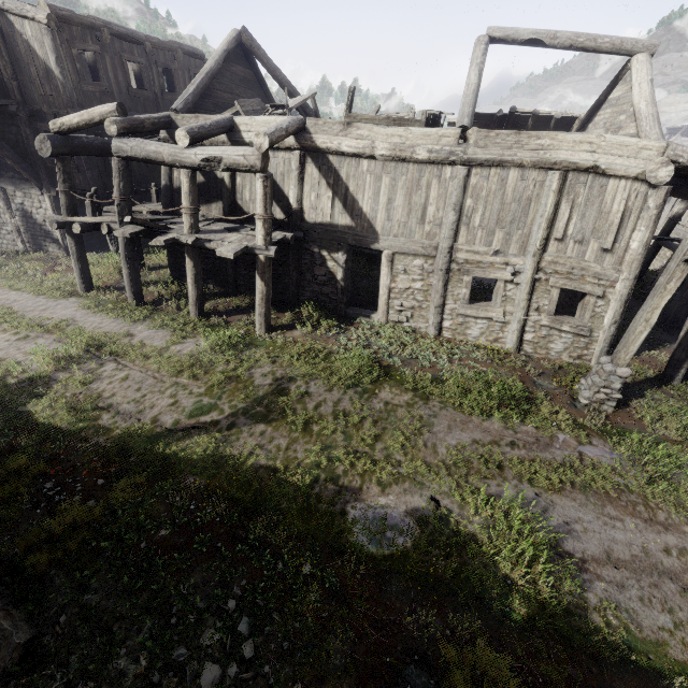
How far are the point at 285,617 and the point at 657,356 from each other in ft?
44.6

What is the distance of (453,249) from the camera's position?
33.4 ft

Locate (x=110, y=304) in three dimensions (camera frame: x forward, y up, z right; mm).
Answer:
(11391, 1299, -7742)

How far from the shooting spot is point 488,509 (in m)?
6.10

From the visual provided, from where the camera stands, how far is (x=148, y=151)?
916cm

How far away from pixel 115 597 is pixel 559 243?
12.0 meters

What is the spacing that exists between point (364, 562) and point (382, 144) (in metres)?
9.96

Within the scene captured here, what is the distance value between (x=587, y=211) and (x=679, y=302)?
328 inches

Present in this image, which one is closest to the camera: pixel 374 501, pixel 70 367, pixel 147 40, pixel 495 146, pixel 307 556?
pixel 307 556

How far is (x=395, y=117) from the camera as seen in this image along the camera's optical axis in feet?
31.2

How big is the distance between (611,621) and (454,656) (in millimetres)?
2432

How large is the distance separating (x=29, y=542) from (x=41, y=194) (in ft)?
49.6

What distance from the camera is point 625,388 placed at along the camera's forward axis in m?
9.85

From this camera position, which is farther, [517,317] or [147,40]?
[147,40]

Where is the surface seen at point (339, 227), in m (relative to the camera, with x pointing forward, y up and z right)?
(10.90, 3.70, -0.15)

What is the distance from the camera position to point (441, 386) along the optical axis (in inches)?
355

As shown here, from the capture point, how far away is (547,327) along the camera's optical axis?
1047 centimetres

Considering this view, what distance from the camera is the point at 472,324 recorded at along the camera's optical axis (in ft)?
36.2

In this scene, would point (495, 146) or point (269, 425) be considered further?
point (495, 146)

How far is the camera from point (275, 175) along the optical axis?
423 inches

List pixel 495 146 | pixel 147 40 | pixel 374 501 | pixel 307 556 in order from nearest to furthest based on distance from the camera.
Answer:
pixel 307 556 < pixel 374 501 < pixel 495 146 < pixel 147 40

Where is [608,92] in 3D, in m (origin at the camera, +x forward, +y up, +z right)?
(11.90, 8.68, 9.17)

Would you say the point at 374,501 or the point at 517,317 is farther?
the point at 517,317
